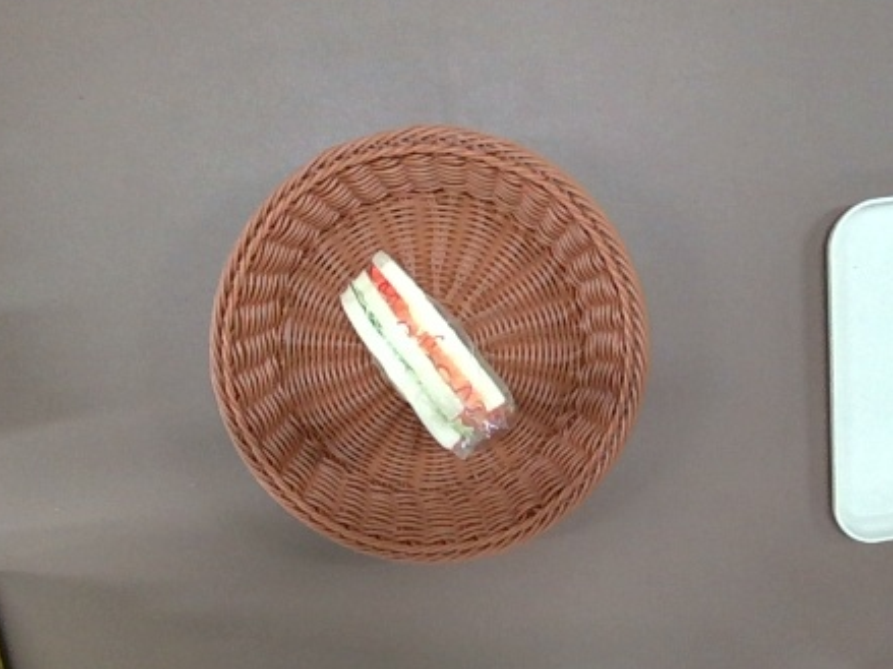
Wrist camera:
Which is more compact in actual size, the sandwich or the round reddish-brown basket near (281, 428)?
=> the sandwich
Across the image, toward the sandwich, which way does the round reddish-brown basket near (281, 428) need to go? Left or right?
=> right
